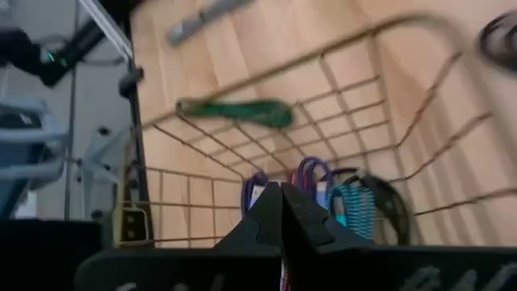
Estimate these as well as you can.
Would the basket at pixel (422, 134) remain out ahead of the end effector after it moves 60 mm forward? Yes
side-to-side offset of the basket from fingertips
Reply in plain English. To line the gripper up with the basket, it needs to move 127 mm right.
